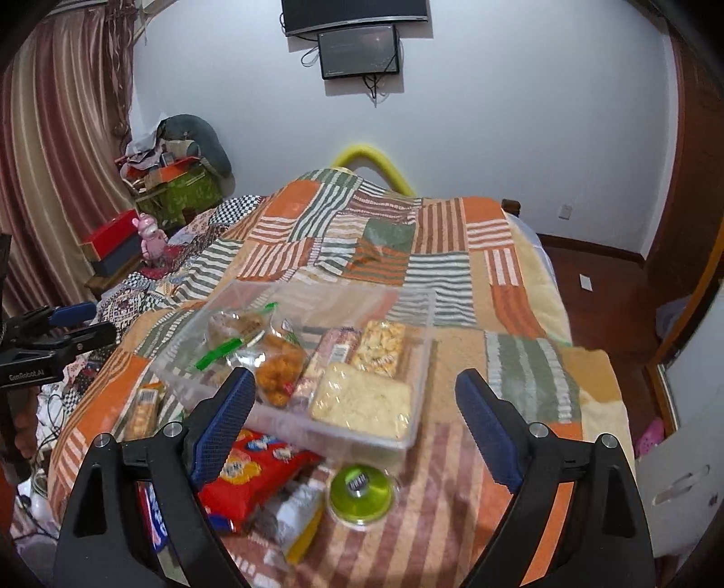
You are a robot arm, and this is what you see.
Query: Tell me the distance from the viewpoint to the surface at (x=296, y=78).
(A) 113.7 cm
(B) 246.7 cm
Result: A
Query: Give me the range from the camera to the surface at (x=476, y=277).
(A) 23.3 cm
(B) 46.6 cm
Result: B
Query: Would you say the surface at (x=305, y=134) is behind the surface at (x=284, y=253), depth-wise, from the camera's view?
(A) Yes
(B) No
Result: A
